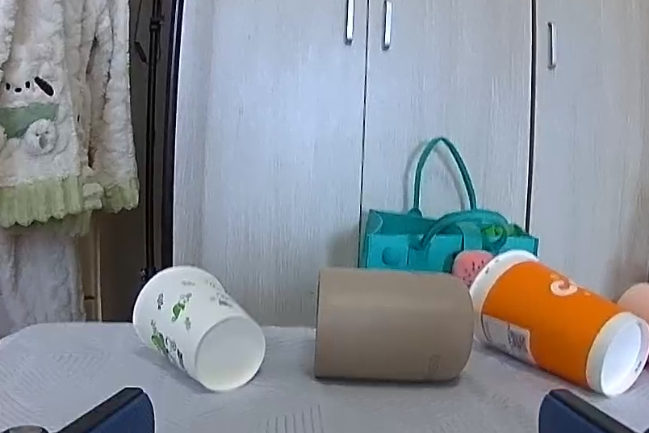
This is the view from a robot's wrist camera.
Q1. Check whether the width of the brown cup seen at column 383, row 325 is under 12 centimetres.
[A] Yes
[B] No
A1. A

Q2. Check whether the width of the orange paper cup seen at column 554, row 325 is under 5 centimetres.
[A] No
[B] Yes
A2. A

Q3. What would the brown cup seen at column 383, row 325 measure tip to tip?
[A] 20.1 centimetres
[B] 10.5 centimetres
A3. B

Q4. Who's farther from the camera here, the brown cup seen at column 383, row 325 or the teal felt bag seen at column 406, row 241?
[A] the brown cup
[B] the teal felt bag
A4. B

